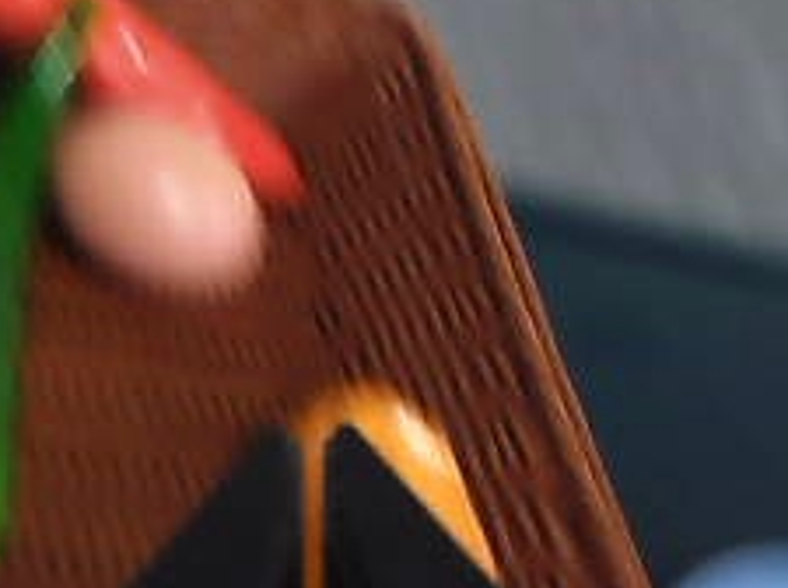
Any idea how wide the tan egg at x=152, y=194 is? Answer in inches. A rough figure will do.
2
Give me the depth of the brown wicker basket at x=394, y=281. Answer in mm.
439
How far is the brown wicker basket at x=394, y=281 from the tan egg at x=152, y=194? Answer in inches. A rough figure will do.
3
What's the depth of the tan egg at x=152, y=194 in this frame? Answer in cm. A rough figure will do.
40
